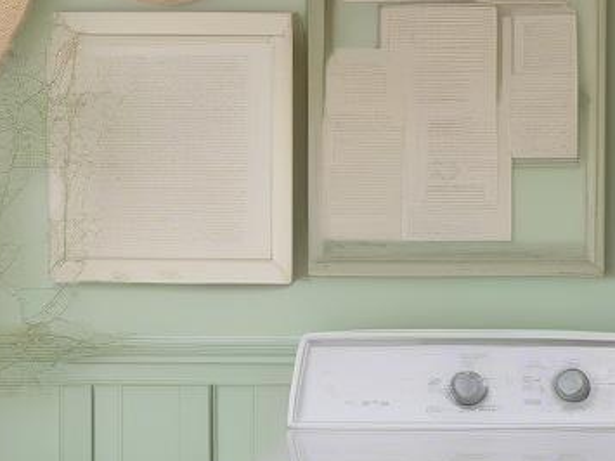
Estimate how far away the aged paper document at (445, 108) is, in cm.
286.1
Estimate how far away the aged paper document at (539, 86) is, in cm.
285.9
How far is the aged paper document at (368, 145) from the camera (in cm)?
285.7
